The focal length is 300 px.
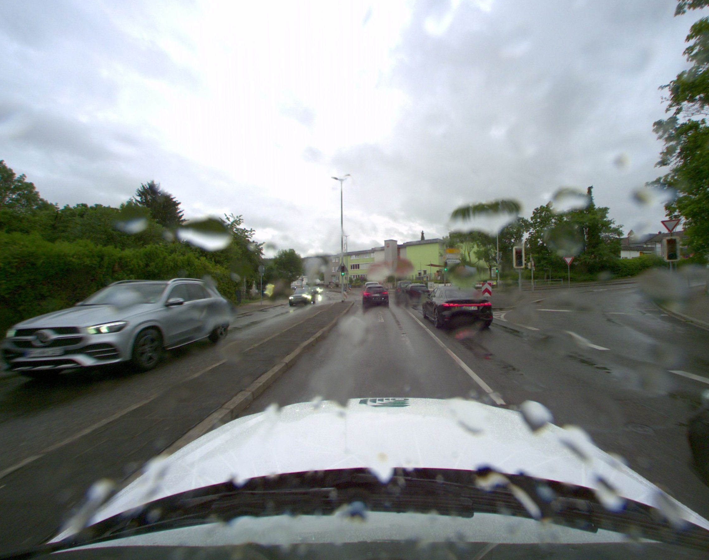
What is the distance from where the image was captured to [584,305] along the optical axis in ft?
50.3

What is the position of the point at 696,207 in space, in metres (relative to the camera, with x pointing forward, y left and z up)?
(15.49, -19.16, 4.03)

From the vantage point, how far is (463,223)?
49663 millimetres

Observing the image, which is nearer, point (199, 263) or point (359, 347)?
point (359, 347)

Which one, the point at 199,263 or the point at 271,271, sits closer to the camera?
the point at 199,263

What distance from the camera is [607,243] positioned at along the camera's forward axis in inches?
1708

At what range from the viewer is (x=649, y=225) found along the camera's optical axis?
1626 cm

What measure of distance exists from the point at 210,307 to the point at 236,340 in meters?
1.12

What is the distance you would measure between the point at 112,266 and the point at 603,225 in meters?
58.6

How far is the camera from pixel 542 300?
1844cm

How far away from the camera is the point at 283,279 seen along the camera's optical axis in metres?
52.8

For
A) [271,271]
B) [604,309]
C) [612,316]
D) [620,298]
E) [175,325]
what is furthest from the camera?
[271,271]

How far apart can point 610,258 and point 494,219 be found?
758 inches

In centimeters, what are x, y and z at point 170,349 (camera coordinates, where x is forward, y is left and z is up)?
(657, 372, -140)

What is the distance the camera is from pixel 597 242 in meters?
50.5

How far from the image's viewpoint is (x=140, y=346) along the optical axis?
5.97 meters

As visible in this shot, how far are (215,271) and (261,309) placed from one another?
3.94 m

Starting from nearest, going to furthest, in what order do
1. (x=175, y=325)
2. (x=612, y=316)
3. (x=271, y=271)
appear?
(x=175, y=325) → (x=612, y=316) → (x=271, y=271)

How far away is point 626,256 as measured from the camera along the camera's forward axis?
5557 cm

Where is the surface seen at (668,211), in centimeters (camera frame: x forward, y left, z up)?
(1960, -2212, 476)

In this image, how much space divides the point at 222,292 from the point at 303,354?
14.1 feet

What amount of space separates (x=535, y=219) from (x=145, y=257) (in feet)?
176

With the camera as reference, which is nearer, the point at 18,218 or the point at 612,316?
the point at 612,316
